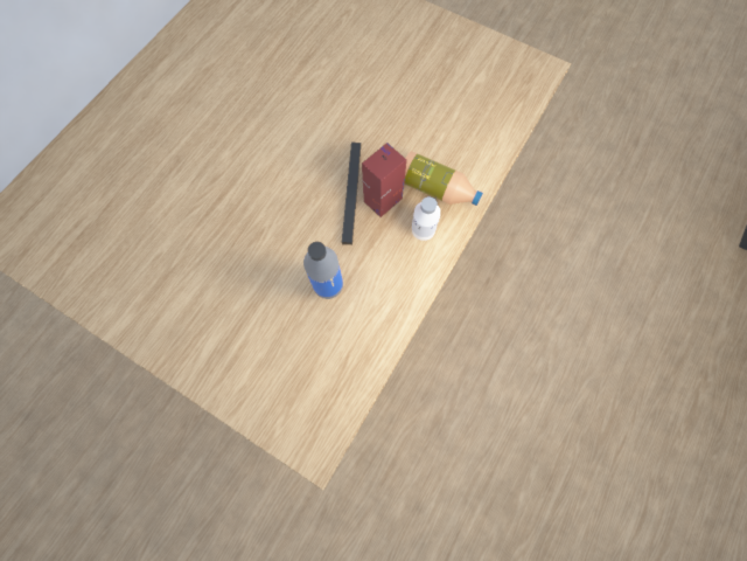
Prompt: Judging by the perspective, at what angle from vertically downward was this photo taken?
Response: 19°

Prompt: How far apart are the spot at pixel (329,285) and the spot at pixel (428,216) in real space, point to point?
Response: 23.2 centimetres

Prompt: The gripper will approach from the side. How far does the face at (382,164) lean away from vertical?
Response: 90°

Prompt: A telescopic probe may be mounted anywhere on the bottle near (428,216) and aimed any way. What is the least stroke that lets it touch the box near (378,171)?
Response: 5.7 centimetres

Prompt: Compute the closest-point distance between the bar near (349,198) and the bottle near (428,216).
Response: 12.2 centimetres

